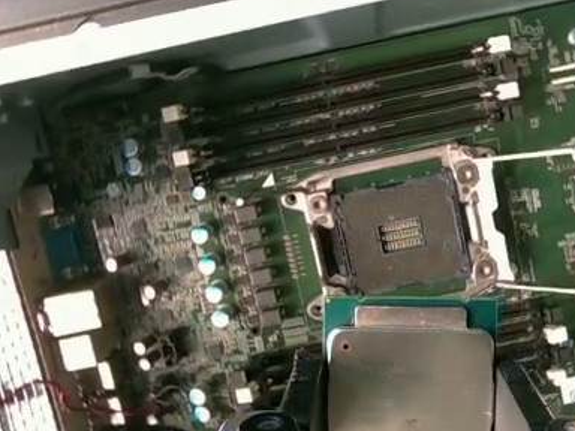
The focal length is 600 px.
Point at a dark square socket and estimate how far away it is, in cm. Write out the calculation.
Position in the image: (397, 235)
Edge pixels: (335, 249), (461, 222)
Size in pixels = √((461 - 335)² + (249 - 222)²) = 129 px
Physical size ≈ 6.1 cm
Distance = focal length × physical size / size in pixels = 600 × 6.1 / 129 = 28.4 cm
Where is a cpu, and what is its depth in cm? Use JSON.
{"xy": [408, 401], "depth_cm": 15.0}
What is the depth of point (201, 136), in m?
0.278
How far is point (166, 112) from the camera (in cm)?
26.3
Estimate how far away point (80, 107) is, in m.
0.278
